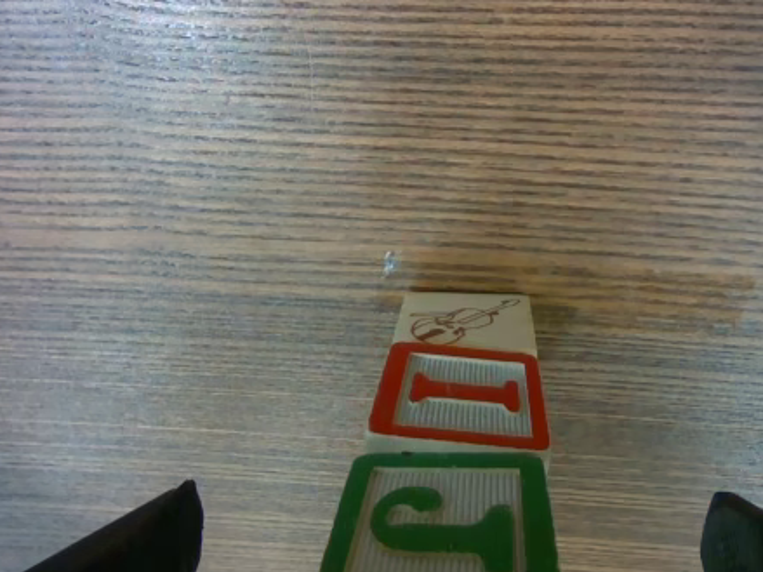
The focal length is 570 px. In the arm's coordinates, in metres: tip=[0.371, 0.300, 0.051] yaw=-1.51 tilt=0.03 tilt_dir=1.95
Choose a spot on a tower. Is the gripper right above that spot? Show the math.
Tower: at (452, 456)
Spot straight below the gripper: (460, 346)
Offset right in the image: about 0.000 m
Offset up in the image: about 0.015 m, ignoring height (the point only appears below the landing spot because of the viewpoint)
Image right, in the arm's axes = (cos(yaw), sin(yaw)) = (cos(-1.51), sin(-1.51)) = (0.061, -0.998)
Image up, in the arm's axes = (-sin(yaw), cos(yaw)) = (0.998, 0.061)
Move = offset right * image right + offset up * image up = 0.000 * (0.061, -0.998) + 0.015 * (0.998, 0.061) = (0.015, 0.001) m
Target = tip + move = (0.371, 0.300) + (0.015, 0.001) = (0.386, 0.301) m
Length of the move = sqrt(0.015^2 + 0.001^2) = 0.015 m
Lined up (within 0.02 m)? 0.015 < 0.02, so yes
